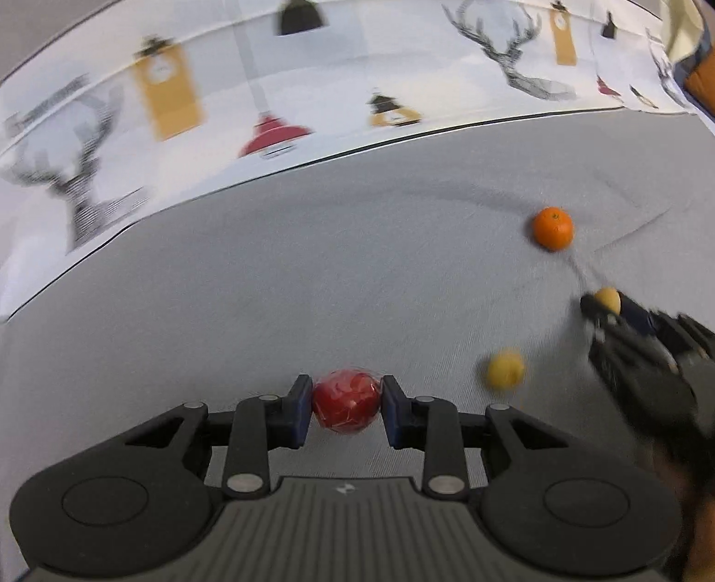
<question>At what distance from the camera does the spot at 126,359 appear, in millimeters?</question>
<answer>around 231mm</answer>
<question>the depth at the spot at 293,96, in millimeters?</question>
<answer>around 359mm</answer>
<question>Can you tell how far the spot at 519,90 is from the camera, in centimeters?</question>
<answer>around 40.1cm</answer>
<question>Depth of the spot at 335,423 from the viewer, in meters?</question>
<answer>around 0.128m</answer>
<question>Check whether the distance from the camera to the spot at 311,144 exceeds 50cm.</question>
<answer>no</answer>
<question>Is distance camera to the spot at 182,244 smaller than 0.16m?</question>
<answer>no</answer>
